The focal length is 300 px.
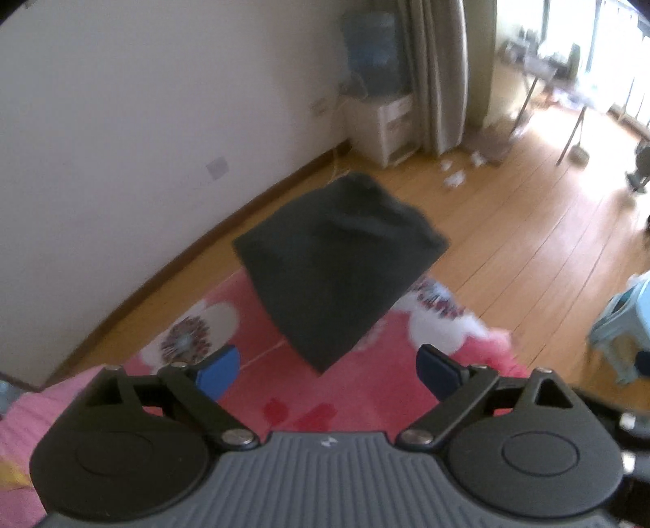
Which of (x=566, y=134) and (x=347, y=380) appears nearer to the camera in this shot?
(x=347, y=380)

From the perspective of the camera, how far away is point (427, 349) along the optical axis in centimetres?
11.7

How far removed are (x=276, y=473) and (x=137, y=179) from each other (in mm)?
1170

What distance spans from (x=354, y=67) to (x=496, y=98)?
84.8cm

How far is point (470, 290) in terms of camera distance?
103.2cm

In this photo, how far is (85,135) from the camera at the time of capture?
0.68m

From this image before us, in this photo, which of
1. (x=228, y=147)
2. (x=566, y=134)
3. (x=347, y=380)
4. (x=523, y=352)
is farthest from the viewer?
(x=566, y=134)

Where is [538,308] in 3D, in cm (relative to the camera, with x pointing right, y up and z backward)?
(79.2, -12.0, -93.4)

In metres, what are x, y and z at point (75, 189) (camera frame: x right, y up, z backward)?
(-0.878, 0.307, -0.757)

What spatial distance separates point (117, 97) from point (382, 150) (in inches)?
44.17

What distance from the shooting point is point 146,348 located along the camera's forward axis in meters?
0.57

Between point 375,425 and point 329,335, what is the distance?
6.79 inches

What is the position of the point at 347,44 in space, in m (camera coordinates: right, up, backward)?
(0.086, 0.941, -0.961)

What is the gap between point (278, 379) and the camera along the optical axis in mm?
501

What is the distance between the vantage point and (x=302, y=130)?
1.24 metres

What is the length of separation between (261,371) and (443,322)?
13.04 inches

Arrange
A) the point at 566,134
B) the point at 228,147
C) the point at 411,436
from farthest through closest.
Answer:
the point at 566,134 > the point at 228,147 > the point at 411,436

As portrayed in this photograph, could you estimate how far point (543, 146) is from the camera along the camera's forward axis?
129.1cm

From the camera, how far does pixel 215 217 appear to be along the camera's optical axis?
1264 mm

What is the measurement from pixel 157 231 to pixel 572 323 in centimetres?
169.3

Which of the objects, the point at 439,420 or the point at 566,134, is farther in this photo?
the point at 566,134

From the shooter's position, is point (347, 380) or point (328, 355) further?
point (347, 380)

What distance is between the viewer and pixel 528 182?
3.939 ft
